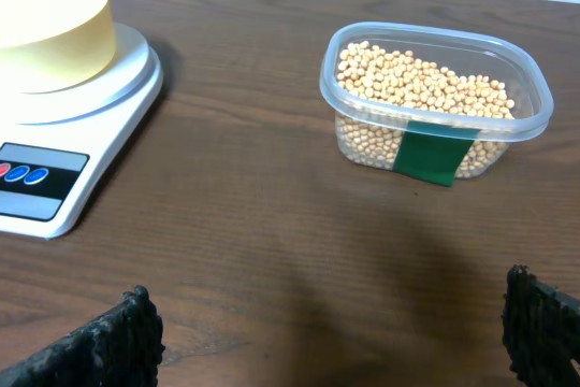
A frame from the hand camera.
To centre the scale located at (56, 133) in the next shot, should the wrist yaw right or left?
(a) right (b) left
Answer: (b)
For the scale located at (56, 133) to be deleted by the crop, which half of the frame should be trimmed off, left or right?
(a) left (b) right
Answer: (a)
